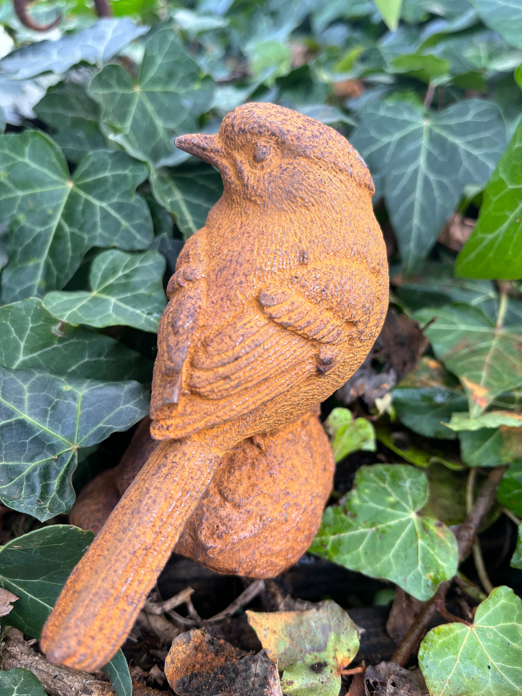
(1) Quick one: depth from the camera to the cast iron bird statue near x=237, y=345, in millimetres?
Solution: Somewhere near 139 millimetres.
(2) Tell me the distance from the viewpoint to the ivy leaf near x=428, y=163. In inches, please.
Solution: 9.7 inches, roughly.
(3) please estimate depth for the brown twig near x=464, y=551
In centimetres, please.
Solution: Its depth is about 20.8 centimetres.
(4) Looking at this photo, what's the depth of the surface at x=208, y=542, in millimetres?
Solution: Around 160 millimetres.
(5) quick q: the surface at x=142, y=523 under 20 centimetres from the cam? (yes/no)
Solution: yes
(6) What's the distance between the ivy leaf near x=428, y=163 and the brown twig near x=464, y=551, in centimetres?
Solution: Approximately 14.5 centimetres.
